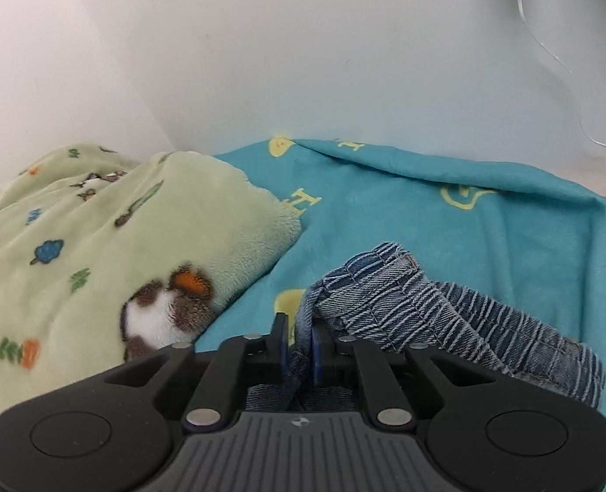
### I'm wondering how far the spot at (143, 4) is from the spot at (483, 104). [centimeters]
62.3 centimeters

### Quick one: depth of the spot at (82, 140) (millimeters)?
731 millimeters

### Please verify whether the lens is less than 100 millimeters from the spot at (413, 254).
Nope

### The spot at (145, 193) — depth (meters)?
0.370 meters

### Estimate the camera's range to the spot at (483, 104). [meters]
0.254 meters

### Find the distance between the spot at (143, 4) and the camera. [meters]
0.454 meters

